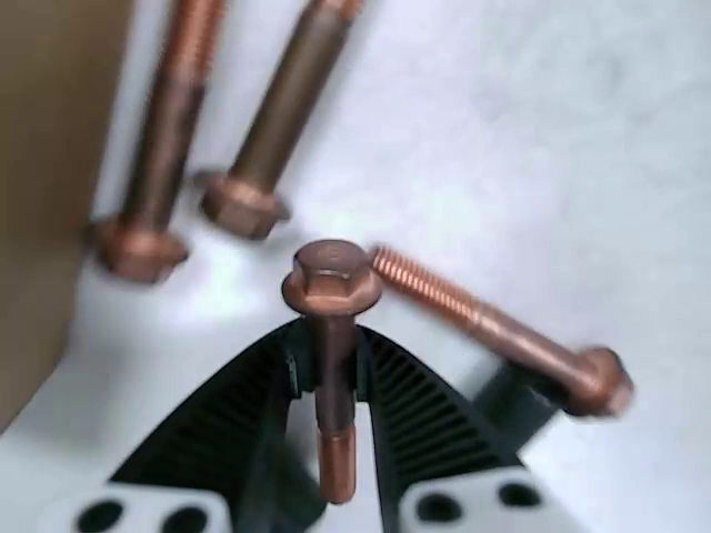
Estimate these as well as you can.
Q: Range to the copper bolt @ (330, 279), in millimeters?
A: About 105 mm.
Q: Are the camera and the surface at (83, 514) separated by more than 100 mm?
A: Nope
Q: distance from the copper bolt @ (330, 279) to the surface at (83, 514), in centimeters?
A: roughly 5.7 cm
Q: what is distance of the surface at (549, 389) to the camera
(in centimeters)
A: Somewhere near 13.4 cm.
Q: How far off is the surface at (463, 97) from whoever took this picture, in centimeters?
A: The depth is 10.8 cm.
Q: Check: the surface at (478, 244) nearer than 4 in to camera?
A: Nope
